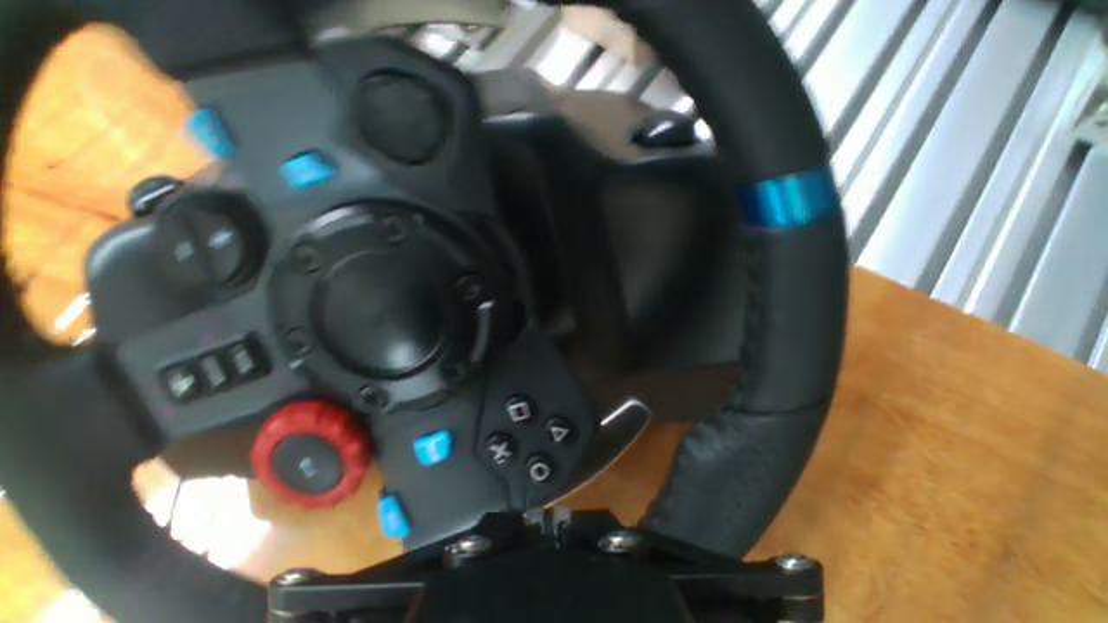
Q: Measure the width of the red dial at (309,456) from the image. (in meters)
A: 0.035
Q: The blue strip at (786,201): how wide (meters)?
A: 0.014
